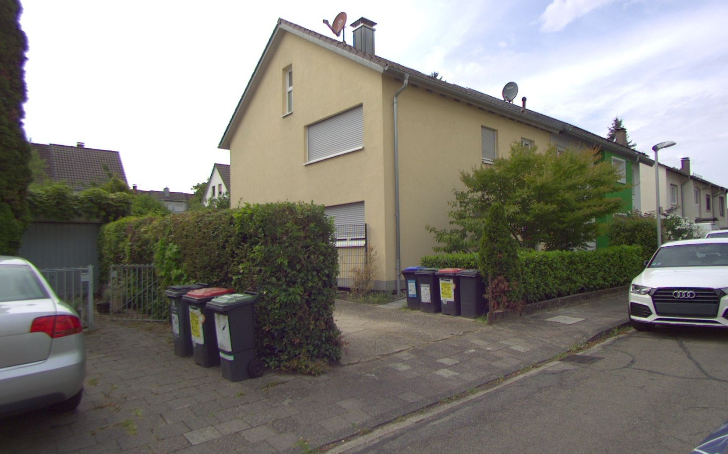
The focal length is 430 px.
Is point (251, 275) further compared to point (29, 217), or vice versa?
point (29, 217)

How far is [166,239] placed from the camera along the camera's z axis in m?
7.38

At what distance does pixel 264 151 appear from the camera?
16.5 metres

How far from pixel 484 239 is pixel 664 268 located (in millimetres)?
3061

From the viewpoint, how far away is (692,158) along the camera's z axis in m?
43.6

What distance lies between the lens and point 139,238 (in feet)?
29.6

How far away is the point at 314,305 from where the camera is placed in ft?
32.2

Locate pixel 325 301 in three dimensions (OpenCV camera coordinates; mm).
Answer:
(-937, 1737, 10452)

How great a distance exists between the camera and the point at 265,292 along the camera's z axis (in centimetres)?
507

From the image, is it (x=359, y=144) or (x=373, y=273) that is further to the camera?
(x=359, y=144)

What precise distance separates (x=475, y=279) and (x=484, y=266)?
0.31 metres

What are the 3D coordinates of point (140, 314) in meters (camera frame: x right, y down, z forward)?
(-4.82, 1.81, 9.29)

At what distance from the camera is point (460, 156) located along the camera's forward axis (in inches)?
540

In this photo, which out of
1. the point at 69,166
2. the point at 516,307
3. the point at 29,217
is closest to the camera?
the point at 516,307

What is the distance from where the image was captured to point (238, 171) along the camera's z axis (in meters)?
18.1

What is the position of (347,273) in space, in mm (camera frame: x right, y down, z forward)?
(-483, 1302, 12638)

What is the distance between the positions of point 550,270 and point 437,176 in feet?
15.2

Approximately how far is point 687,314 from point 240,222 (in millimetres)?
6821

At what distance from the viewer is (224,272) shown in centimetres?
591

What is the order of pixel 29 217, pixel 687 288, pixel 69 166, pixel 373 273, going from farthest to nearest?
pixel 69 166 > pixel 29 217 > pixel 373 273 > pixel 687 288

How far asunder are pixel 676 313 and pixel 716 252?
352 centimetres

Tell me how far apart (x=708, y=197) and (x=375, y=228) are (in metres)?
37.8
